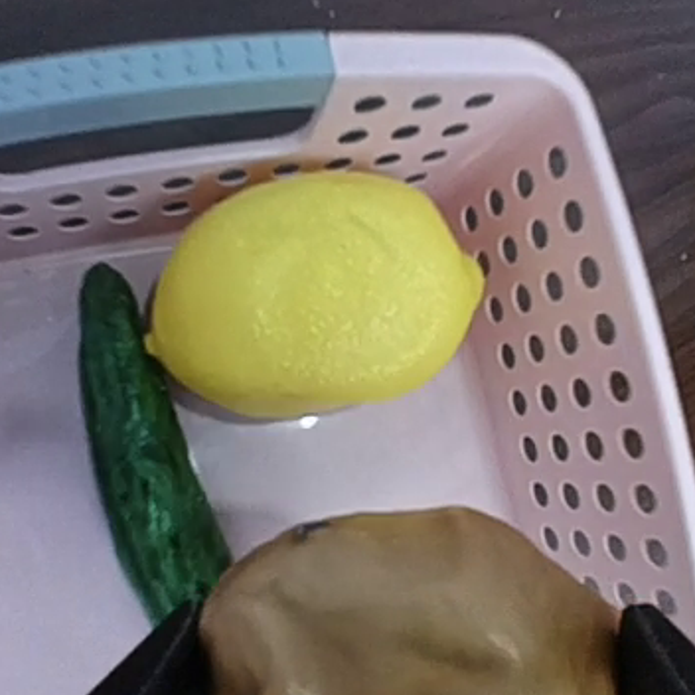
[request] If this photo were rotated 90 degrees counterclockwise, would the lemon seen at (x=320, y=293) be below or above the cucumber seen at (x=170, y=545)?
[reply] Above.
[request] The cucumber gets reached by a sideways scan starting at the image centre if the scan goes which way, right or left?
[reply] Left.
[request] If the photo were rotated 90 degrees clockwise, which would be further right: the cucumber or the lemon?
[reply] The lemon.
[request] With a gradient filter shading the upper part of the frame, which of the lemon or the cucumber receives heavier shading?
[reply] The lemon.
